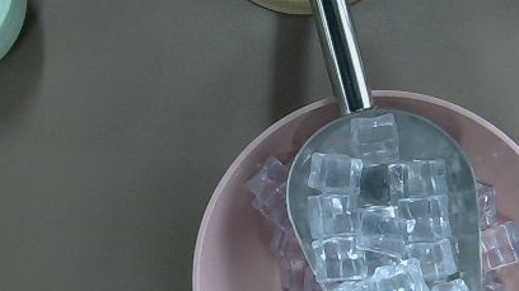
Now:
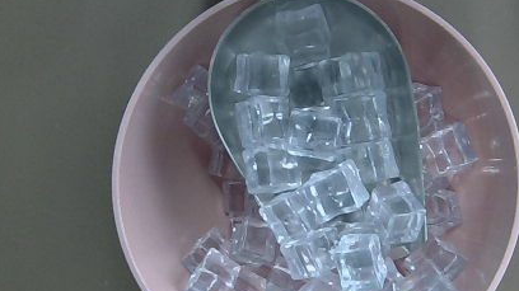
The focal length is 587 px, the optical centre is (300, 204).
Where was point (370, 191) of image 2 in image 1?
[431, 287]
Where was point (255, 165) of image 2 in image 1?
[323, 255]
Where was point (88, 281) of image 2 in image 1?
out of view
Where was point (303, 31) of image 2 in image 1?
[377, 140]
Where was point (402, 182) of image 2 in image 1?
[460, 279]
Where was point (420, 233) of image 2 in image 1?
out of view
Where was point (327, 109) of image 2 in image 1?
[393, 209]
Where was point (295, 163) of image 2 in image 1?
[360, 255]
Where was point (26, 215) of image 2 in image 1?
[92, 276]
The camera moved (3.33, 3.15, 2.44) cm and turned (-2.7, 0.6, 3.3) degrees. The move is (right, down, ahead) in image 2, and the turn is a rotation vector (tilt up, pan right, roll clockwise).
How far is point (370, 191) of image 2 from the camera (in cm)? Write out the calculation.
Same point in image 1: (431, 287)
Lens distortion: small
Without the rotation = (431, 287) rotated by (2.7, -0.6, -3.3) degrees = (428, 251)
Parallax in y = 251 - 191 = 60 px
Pixels from centre = 251 - 204 = 47 px
Depth = (focal length * move down - pixels from centre * move ahead) / parallax = (587 * 3.15 - 47 * 2.44) / 60 = (1849.05 - 114.68) / 60 = 1734.37 / 60 = 28.9 cm
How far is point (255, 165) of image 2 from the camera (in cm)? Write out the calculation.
Same point in image 1: (323, 255)
Lens distortion: small
Without the rotation = (323, 255) rotated by (2.7, -0.6, -3.3) degrees = (319, 226)
Parallax in x = 319 - 255 = 64 px
Pixels from centre = 319 - 300 = 19 px
Depth = (focal length * move right - pixels from centre * move ahead) / parallax = (587 * 3.33 - 19 * 2.44) / 64 = (1954.71 - 46.36) / 64 = 1908.35 / 64 = 29.8 cm
